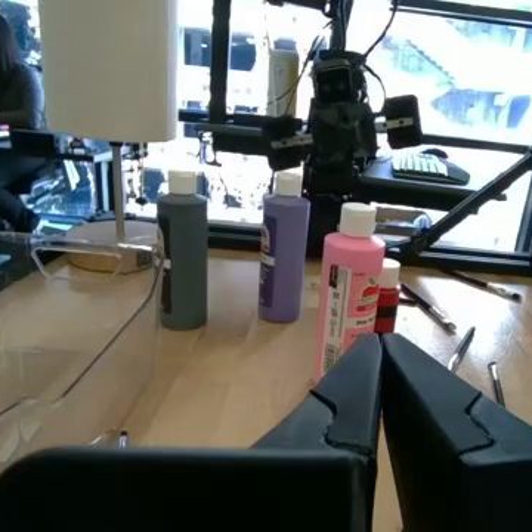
When the grey bottle @ 182,206 and the pink bottle @ 352,257 are compared, the object closer to the robot's fingertips is the pink bottle.
from the camera's view, the grey bottle @ 182,206 is, relative to the purple bottle @ 284,206, on the left.
